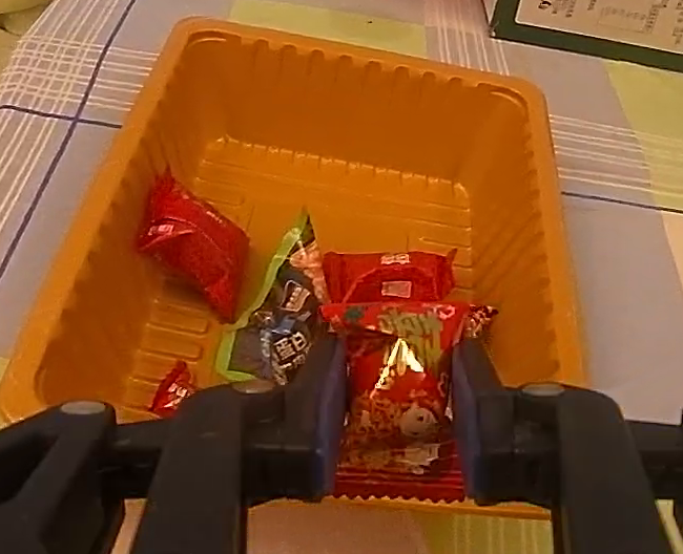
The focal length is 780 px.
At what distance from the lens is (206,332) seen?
0.37m

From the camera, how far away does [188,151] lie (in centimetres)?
42.7

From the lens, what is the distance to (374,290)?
0.37 m

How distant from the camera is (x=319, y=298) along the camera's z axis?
35.0 centimetres

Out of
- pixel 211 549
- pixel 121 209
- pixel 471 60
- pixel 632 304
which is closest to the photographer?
pixel 211 549

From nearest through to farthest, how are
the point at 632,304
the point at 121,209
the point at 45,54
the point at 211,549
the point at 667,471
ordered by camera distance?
the point at 211,549 → the point at 667,471 → the point at 121,209 → the point at 632,304 → the point at 45,54

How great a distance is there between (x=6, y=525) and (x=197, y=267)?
0.960 feet

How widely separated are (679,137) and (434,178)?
0.681ft

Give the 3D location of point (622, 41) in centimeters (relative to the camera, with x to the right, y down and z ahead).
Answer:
(22.6, -18.7, 58.2)

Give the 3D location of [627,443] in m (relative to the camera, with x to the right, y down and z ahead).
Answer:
(0.033, 0.020, 0.087)

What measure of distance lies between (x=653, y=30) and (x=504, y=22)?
124mm

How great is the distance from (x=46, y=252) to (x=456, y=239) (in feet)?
0.73

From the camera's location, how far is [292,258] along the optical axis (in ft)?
1.19

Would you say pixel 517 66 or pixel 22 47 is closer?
pixel 22 47

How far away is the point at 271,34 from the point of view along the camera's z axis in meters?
0.43

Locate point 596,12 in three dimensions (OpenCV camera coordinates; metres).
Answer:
(0.199, -0.205, 0.566)

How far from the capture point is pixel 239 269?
0.37 m

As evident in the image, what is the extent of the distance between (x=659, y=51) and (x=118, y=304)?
479mm

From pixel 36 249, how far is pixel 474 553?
0.847ft

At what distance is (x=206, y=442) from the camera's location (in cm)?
9.0

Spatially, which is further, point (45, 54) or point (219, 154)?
point (45, 54)

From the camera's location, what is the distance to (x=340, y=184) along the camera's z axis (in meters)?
0.45

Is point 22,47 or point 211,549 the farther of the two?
point 22,47
